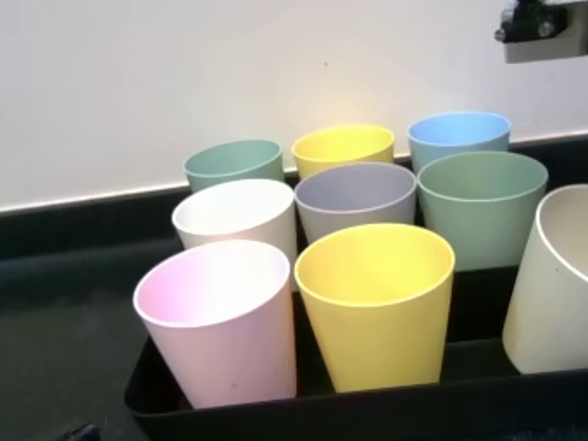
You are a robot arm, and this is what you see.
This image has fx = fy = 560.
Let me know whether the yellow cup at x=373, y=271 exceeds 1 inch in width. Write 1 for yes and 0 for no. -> 1
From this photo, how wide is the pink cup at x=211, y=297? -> 2.6 inches
